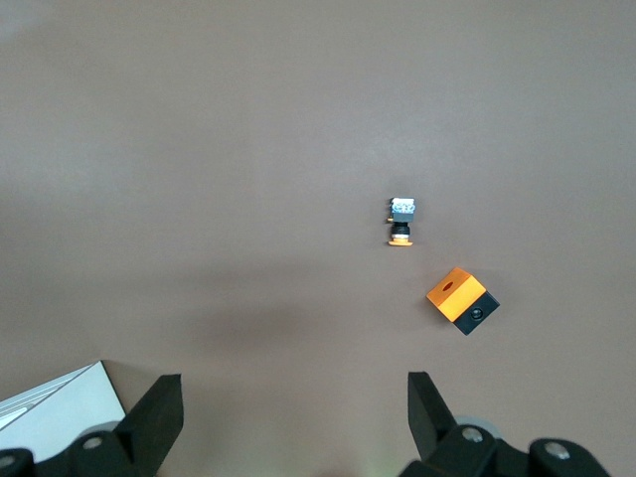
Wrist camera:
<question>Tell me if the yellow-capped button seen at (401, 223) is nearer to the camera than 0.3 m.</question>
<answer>no</answer>
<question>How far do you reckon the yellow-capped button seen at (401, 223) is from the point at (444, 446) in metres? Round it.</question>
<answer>0.53 m</answer>
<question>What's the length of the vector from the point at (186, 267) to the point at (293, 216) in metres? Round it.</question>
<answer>0.21 m</answer>
